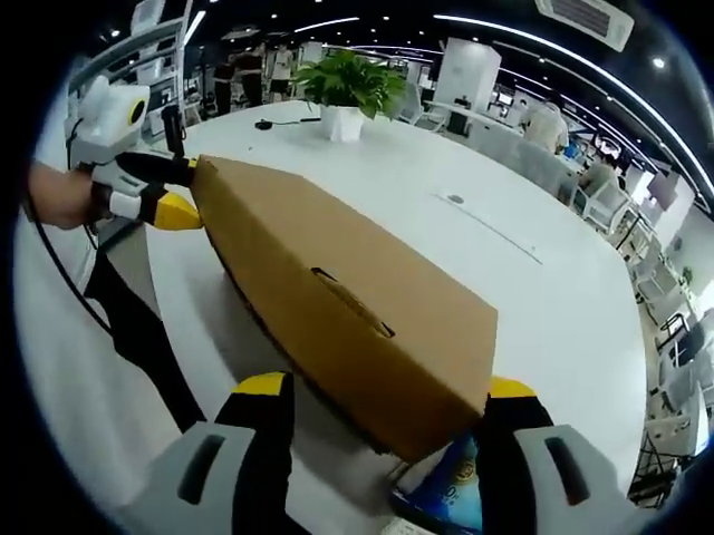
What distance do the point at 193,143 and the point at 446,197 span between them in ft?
3.440

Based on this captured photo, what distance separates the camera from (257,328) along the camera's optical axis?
24.3cm

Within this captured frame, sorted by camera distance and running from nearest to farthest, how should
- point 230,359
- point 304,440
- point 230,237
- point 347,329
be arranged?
point 347,329
point 230,237
point 304,440
point 230,359

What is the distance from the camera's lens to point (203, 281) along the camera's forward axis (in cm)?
27.0

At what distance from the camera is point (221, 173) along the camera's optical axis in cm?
14.1

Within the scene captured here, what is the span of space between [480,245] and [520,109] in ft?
19.392

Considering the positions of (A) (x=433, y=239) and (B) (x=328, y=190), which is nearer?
(A) (x=433, y=239)

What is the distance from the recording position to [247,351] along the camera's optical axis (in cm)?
22.3

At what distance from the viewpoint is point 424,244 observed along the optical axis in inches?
14.98

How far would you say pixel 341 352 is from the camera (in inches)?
3.09

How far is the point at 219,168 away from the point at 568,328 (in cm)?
52.3

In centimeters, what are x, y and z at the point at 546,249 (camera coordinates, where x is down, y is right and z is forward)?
(-5.6, 41.0, 45.1)

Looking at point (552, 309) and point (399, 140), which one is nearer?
point (552, 309)

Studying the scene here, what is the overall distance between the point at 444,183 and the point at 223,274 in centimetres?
54.0

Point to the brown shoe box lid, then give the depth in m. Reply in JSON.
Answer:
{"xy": [334, 301], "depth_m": 0.080}

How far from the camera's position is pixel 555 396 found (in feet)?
0.718

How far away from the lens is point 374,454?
0.570 feet

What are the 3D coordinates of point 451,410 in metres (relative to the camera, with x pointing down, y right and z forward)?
(0.043, 0.024, 0.062)
